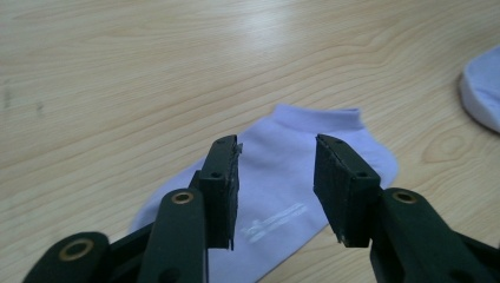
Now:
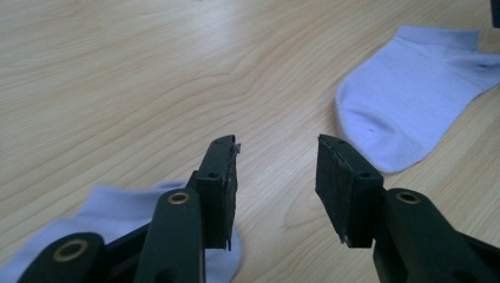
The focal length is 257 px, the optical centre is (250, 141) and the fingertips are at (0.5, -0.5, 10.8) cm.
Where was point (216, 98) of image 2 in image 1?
[357, 62]
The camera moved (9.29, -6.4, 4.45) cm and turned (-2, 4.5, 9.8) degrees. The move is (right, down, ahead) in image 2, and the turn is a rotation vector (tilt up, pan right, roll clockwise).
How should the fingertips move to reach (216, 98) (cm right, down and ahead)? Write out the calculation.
Match in image 1: (357, 62)
Lens distortion: small
Corrected for the turn = (357, 62) rotated by (2, -4.5, -9.8) degrees = (320, 39)
Parallax in x = 320 - 216 = 104 px
Pixels from centre = 320 - 250 = 70 px
Depth = (focal length * move right - pixels from centre * move ahead) / parallax = (257 * 9.29 - 70 * 4.45) / 104 = (2387.53 - 311.5) / 104 = 2076.03 / 104 = 20.0 cm
Right of the camera = (x - centre x) * depth / focal length = (216 - 250) * 20.0 / 257 = -2.6 cm
Down from the camera = (y - centre y) * depth / focal length = (98 - 141) * 20.0 / 257 = -3.3 cm
Offset = (right, down, depth) - fingertips = (-2.6, -3.3, 20.0) - (0.5, -0.5, 10.8) = (-3.1, -2.8, 9.2) cm
Would the fingertips close on that exact spot? no
